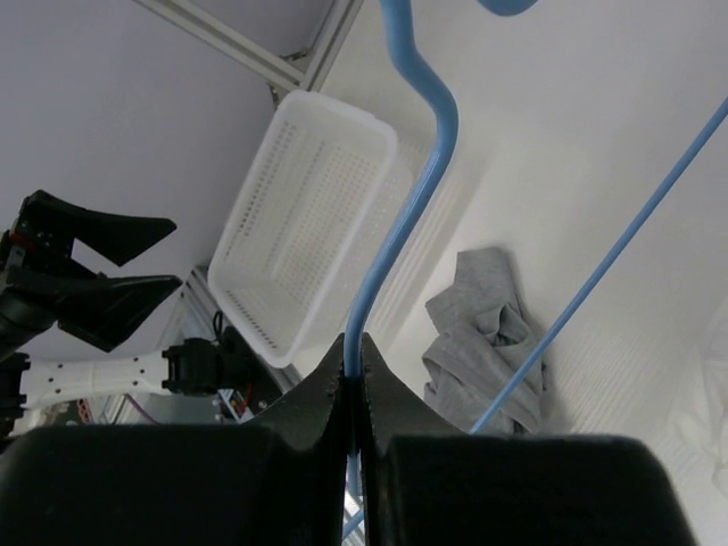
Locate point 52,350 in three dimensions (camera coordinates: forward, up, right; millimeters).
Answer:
(868, -146, -613)

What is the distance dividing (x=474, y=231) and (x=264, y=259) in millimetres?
388

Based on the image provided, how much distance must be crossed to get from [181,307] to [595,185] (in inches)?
33.28

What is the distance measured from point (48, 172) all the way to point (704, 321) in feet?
2.920

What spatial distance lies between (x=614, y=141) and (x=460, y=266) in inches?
8.27

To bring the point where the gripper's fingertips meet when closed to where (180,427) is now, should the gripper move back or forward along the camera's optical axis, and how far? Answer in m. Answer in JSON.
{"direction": "back", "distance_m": 0.116}

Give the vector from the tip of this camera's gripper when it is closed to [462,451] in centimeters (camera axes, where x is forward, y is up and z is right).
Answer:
(-11.6, 0.7, 1.1)

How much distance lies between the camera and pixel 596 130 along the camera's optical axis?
1.548 feet

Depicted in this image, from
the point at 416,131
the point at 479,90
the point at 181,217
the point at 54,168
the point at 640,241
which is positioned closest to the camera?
the point at 640,241

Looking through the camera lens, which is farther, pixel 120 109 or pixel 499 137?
pixel 120 109

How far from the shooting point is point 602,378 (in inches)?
17.08

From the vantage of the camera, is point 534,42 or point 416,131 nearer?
point 534,42

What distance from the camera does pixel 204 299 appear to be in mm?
926

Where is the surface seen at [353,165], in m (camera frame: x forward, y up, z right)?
(0.695, 0.173, -0.017)

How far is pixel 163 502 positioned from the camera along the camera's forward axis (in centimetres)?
3.0

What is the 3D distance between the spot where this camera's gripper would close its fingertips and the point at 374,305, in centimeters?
48.7

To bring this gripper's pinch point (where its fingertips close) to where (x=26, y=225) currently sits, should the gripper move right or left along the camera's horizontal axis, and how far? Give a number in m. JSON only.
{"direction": "left", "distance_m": 0.287}

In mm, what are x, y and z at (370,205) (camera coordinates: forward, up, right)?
(526, 84, 7)

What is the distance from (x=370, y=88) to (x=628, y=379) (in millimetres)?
547

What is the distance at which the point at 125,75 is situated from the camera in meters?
0.697

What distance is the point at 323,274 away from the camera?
70.2 cm

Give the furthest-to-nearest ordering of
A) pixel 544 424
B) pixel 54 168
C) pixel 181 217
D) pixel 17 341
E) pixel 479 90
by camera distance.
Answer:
1. pixel 181 217
2. pixel 54 168
3. pixel 479 90
4. pixel 544 424
5. pixel 17 341

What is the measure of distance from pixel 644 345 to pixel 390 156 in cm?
32.7

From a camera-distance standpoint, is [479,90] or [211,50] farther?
[211,50]

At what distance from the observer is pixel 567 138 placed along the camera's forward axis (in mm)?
491

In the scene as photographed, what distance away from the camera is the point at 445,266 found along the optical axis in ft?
1.867

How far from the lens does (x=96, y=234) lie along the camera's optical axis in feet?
1.403
